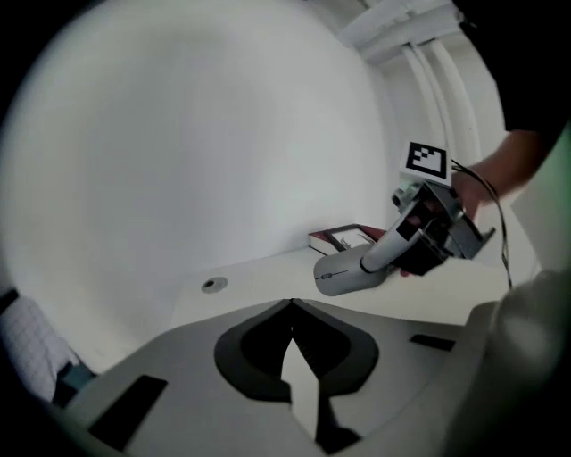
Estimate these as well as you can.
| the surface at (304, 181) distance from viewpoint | 0.448m |
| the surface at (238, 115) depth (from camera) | 0.313m |
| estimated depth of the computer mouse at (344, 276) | 0.162m |
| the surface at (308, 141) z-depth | 0.423m |
